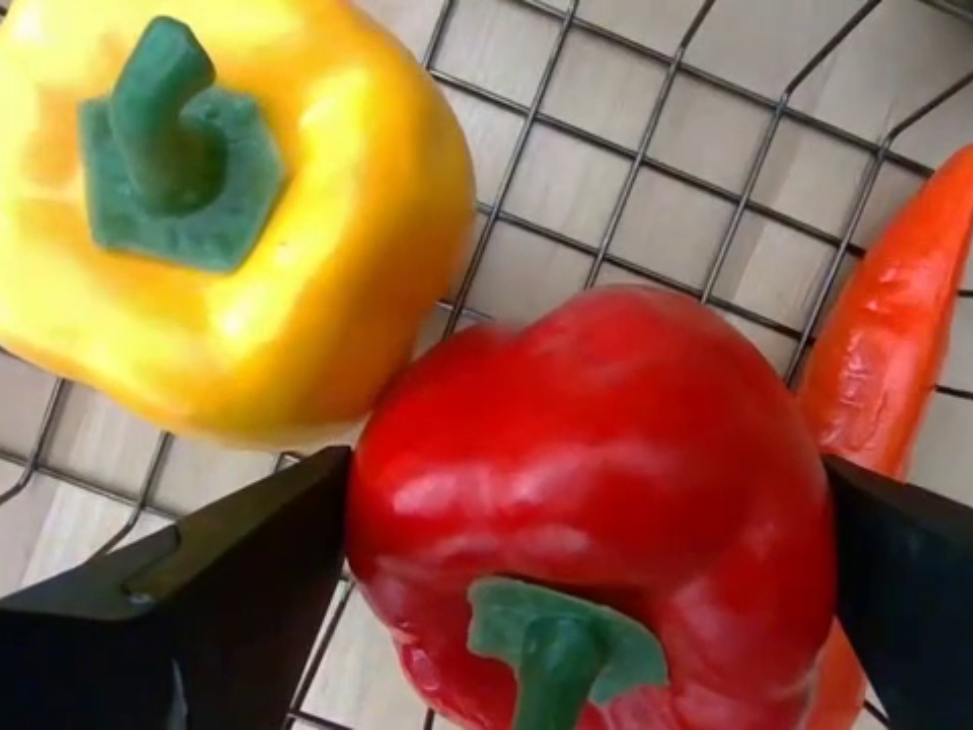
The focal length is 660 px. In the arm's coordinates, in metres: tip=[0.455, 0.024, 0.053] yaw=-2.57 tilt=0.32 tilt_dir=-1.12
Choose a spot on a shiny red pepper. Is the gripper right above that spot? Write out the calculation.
Shiny red pepper: pixel (588, 505)
Going straight down, the gripper lands at: (563, 486)
Gap right in the picture ~ -0.001 m
Gap up in the picture ~ 0.004 m
Picture right, in the arm's axes = (cos(yaw), sin(yaw)) = (cos(-2.57), sin(-2.57)) = (-0.841, -0.541)
Picture up, in the arm's axes = (-sin(yaw), cos(yaw)) = (0.541, -0.841)
Move = gap right * picture right + gap up * picture up = -0.001 * (-0.841, -0.541) + 0.004 * (0.541, -0.841) = (0.003, -0.003) m
Target = tip + move = (0.455, 0.024) + (0.003, -0.003) = (0.458, 0.021) m
Length of the move = sqrt(0.003**2 + (-0.003)**2) = 0.004 m
Lined up (within 0.02 m)? 0.004 < 0.02, so yes
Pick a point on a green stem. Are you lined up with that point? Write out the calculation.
Green stem: pixel (205, 203)
Going straight down, the gripper lands at: (563, 486)
Gap right in the picture ~ -0.051 m
Gap up in the picture ~ 0.042 m
Picture right, in the arm's axes = (cos(yaw), sin(yaw)) = (cos(-2.57), sin(-2.57)) = (-0.841, -0.541)
Picture up, in the arm's axes = (-sin(yaw), cos(yaw)) = (0.541, -0.841)
Move = gap right * picture right + gap up * picture up = -0.051 * (-0.841, -0.541) + 0.042 * (0.541, -0.841) = (0.066, -0.008) m
Target = tip + move = (0.455, 0.024) + (0.066, -0.008) = (0.521, 0.016) m
Length of the move = sqrt(0.066**2 + (-0.008)**2) = 0.066 m
Lined up (within 0.02 m)? 0.066 >= 0.02, so no
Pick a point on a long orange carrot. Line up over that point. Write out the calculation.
Long orange carrot: pixel (892, 323)
Going straight down, the gripper lands at: (563, 486)
Gap right in the picture ~ 0.079 m
Gap up in the picture ~ 0.029 m
Picture right, in the arm's axes = (cos(yaw), sin(yaw)) = (cos(-2.57), sin(-2.57)) = (-0.841, -0.541)
Picture up, in the arm's axes = (-sin(yaw), cos(yaw)) = (0.541, -0.841)
Move = gap right * picture right + gap up * picture up = 0.079 * (-0.841, -0.541) + 0.029 * (0.541, -0.841) = (-0.051, -0.067) m
Target = tip + move = (0.455, 0.024) + (-0.051, -0.067) = (0.404, -0.043) m
Length of the move = sqrt((-0.051)**2 + (-0.067)**2) = 0.084 m
Lined up already (within 0.02 m)? 0.084 >= 0.02, so no
